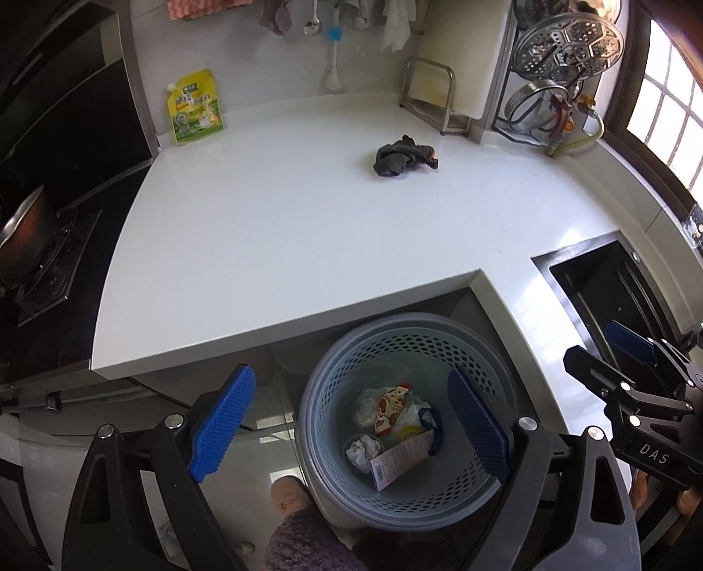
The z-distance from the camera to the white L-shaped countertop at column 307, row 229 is 0.314 m.
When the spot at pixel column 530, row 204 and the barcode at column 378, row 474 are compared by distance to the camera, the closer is the barcode at column 378, row 474.
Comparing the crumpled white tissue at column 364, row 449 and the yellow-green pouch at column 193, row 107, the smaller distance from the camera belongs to the crumpled white tissue.
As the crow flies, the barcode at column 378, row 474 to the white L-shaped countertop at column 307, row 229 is 0.352 m.
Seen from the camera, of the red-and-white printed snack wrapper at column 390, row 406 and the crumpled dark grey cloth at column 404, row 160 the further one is the red-and-white printed snack wrapper.
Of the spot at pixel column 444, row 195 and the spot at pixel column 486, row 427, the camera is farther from the spot at pixel column 444, row 195.
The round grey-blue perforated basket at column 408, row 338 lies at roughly 0.361 m from the camera.
